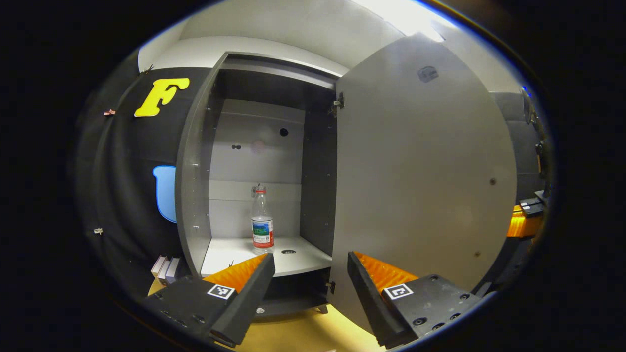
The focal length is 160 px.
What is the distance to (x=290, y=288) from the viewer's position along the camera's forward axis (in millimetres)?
470

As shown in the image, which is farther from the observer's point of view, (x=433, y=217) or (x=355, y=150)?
(x=355, y=150)

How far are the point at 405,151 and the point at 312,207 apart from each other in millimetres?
393

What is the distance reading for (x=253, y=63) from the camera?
327mm

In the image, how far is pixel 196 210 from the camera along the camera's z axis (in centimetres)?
32.2

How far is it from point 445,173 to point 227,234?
671mm

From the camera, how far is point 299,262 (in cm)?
38.4

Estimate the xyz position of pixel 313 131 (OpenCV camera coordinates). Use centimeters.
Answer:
(0.3, -19.1, 58.1)

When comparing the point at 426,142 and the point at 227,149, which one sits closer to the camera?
the point at 426,142

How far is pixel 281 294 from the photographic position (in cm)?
42.1

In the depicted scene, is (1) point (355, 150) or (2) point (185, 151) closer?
(2) point (185, 151)

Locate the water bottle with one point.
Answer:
[262, 221]

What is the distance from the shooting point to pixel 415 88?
0.19 meters

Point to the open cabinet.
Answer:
(195, 197)

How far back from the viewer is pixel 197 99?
231 mm

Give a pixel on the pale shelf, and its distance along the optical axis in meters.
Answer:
(302, 259), 0.404 meters

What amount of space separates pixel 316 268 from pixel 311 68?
0.66 metres

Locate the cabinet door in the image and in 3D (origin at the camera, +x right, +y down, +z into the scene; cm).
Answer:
[421,187], at (16.4, 1.8, 19.9)

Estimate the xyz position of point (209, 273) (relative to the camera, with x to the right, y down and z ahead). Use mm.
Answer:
(-232, 249, 236)

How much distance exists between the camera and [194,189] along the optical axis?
0.31 metres

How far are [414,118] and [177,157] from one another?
425mm
